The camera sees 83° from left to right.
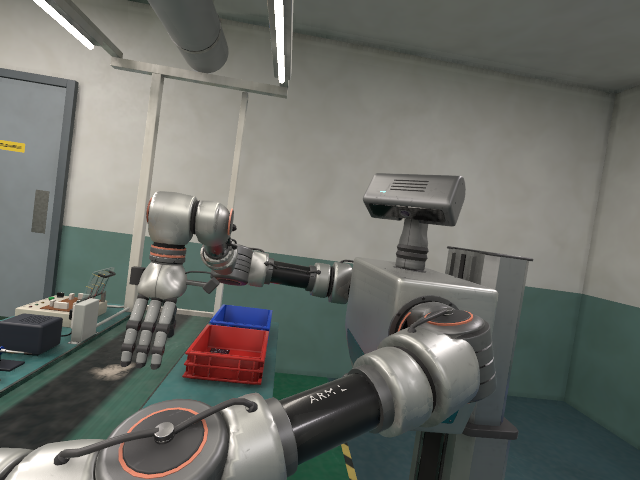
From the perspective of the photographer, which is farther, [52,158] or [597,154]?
[597,154]

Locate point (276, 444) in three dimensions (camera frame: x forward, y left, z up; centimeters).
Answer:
(31.5, 3.8, -17.9)

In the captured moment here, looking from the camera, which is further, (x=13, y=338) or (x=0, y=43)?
(x=0, y=43)

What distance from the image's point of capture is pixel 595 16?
2.239 meters

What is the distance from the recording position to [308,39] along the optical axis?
293.6cm

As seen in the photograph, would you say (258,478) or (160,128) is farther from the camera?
(160,128)

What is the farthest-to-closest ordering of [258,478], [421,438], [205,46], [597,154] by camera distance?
[597,154] → [205,46] → [421,438] → [258,478]

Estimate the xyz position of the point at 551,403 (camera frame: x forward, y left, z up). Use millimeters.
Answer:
(3208, -2059, -1454)

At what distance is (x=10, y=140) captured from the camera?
274.2 cm

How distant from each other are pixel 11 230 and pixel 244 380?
9.023ft

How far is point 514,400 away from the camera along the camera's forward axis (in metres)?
3.160

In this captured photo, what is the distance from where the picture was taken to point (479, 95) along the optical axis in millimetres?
3087

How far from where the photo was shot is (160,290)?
60.3 cm

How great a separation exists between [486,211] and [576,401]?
1848 mm

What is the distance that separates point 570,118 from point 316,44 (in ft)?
7.559

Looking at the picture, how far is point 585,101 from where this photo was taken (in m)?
3.176

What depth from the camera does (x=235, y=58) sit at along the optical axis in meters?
2.892

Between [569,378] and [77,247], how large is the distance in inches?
172.02

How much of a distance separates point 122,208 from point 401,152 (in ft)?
7.617

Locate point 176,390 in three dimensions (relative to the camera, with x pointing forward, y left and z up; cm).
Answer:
(103.5, 41.2, -43.2)

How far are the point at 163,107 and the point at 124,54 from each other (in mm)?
491

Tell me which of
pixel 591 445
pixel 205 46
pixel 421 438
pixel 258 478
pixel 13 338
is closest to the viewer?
pixel 258 478

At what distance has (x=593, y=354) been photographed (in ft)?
10.046
